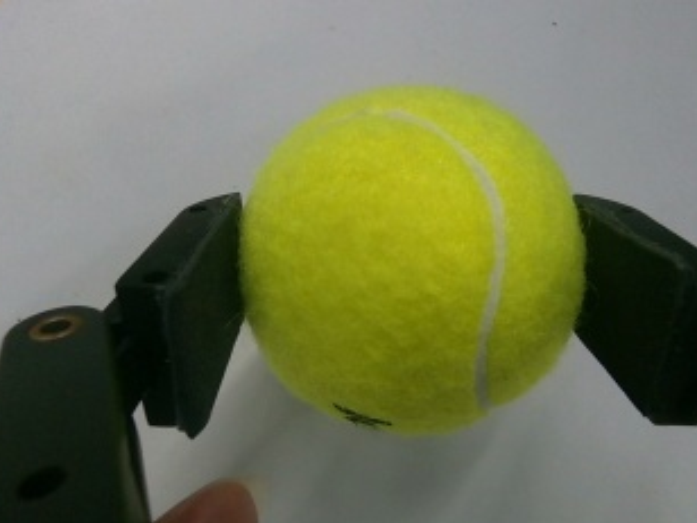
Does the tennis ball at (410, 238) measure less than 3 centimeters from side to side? No
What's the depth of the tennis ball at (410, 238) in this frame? 3.1 inches
